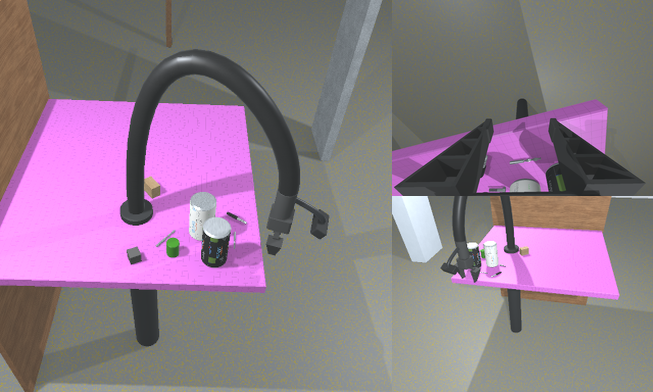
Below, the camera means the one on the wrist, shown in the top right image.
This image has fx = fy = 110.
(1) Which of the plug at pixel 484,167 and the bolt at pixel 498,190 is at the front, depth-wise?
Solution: The plug is closer to the camera.
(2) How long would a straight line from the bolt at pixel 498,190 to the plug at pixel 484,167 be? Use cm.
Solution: Straight line: 8.7 centimeters.
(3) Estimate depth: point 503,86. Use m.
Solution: Roughly 0.872 meters.
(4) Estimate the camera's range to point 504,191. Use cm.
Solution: About 22.5 centimeters.
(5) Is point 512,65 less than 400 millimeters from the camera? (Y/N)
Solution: N
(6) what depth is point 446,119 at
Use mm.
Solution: I'd say 1019 millimeters.
